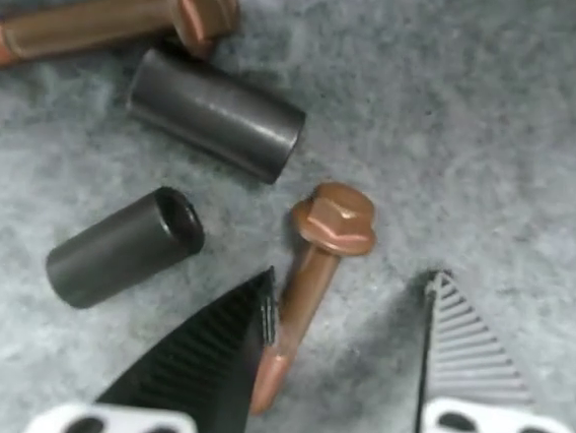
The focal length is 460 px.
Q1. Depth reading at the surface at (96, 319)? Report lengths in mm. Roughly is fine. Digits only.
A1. 131

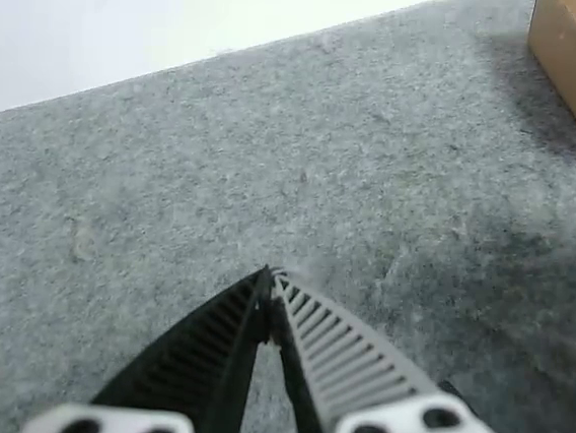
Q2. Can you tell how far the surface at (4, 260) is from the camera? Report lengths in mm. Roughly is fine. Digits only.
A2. 285

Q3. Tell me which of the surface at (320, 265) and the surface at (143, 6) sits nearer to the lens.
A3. surface at (320, 265)

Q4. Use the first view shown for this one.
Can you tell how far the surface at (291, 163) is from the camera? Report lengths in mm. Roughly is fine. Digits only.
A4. 109

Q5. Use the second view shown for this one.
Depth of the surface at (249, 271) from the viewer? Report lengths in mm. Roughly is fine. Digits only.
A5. 244

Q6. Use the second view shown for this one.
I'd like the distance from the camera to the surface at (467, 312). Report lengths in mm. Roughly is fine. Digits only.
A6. 206

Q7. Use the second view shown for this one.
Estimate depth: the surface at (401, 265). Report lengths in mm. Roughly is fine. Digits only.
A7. 230

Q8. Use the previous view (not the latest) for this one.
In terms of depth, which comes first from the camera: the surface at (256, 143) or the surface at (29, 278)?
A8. surface at (256, 143)

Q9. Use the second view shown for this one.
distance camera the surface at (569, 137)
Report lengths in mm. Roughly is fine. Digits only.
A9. 273

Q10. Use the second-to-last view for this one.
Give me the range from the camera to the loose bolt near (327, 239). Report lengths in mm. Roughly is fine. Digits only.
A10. 100

